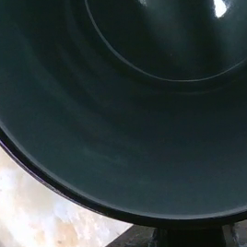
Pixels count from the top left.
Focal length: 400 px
Q1. Depth estimate for the surface at (x=66, y=11), please. Report lengths in cm. Roughly is fine. Leave out the unit.
A1. 12

Q2. Say the depth of the surface at (x=193, y=87). Report lengths in cm. Roughly is fine. Leave out the unit.
A2. 13

Q3. Estimate the true distance between the surface at (x=104, y=7) and the dark green mug located at (x=178, y=56). Report lengths in cm. Roughly is fine. Leave out the unit.
A3. 3

Q4. Please report the distance between the lens and the dark green mug located at (x=178, y=56). Report lengths in cm. Roughly is fine. Leave out the unit.
A4. 14

Q5. please estimate depth for the surface at (x=22, y=145)
Report lengths in cm. Roughly is fine. Leave out the unit.
A5. 9

Q6. Distance of the surface at (x=193, y=87) relative to the surface at (x=75, y=63)? Report lengths in cm. Roughly is fine. Leave out the unit.
A6. 4

Q7. Please report the distance between the lens and the surface at (x=75, y=63). Report lengths in cm. Roughly is fine. Leave out the unit.
A7. 12

Q8. For the surface at (x=104, y=7) and the surface at (x=46, y=180), how much farther from the camera is the first? Report lengths in cm. Roughly is fine. Leave out the unit.
A8. 4

